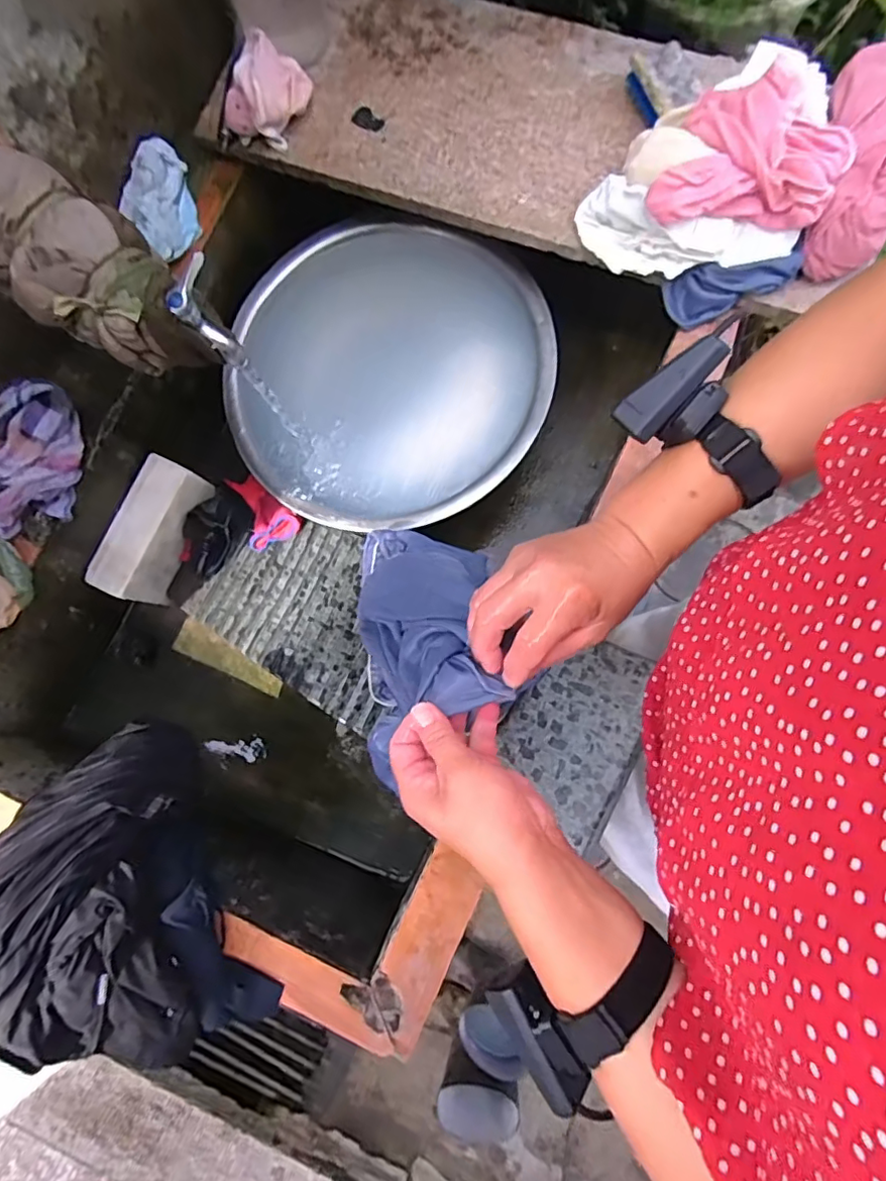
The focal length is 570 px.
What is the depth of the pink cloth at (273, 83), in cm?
68.3
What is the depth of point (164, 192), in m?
0.690
